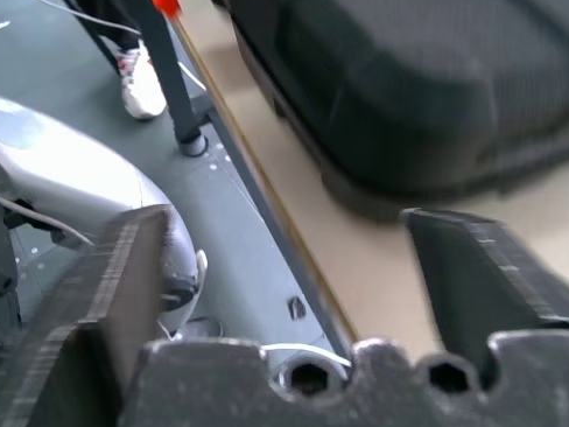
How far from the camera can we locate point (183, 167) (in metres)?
1.162

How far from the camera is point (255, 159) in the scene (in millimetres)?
195

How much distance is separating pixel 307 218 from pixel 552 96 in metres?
0.090

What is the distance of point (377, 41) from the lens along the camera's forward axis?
12.0 cm

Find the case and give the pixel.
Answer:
(441, 58)

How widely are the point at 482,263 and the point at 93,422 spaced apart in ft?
0.216

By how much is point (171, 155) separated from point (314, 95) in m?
1.085

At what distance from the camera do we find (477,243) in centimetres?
7.9

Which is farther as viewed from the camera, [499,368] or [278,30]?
[278,30]

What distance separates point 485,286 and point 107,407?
6.3 cm

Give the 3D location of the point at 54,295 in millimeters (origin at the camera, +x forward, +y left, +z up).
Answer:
(68, 34, -12)

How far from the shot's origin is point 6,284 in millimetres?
272

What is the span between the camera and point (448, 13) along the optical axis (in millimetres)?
125

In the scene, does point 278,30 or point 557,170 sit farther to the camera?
point 557,170

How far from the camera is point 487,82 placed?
0.373 feet

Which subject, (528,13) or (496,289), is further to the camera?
(528,13)

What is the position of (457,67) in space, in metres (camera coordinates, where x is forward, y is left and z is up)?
(0.114, -0.042, 0.036)

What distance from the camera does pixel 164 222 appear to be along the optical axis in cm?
11.0
